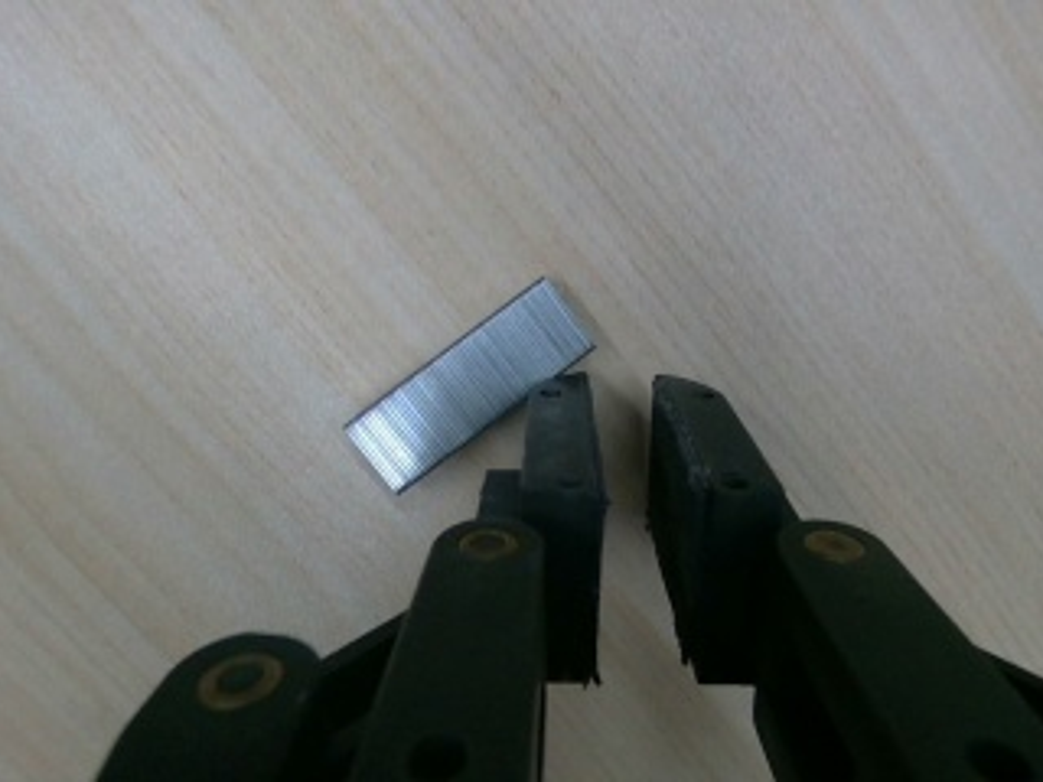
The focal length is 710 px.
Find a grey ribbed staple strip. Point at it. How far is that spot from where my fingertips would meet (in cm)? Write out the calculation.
Where the fingertips would meet: at (614, 445), depth ≈ 11.2 cm
Grey ribbed staple strip: at (519, 350), depth ≈ 10.8 cm
Forward = object depth - fingertip depth = 10.8 - 11.2 = -0.4 cm
Right of the fingertips ≈ -1.5 cm
Down from the fingertips ≈ -1.5 cm
Total distance = sqrt(forward^2 + right^2 + down^2) = sqrt((-0.4)^2 + (-1.5)^2 + (-1.5)^2) = 2.2 cm
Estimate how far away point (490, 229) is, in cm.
10.6
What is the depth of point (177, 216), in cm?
10.1
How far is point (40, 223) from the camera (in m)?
0.100
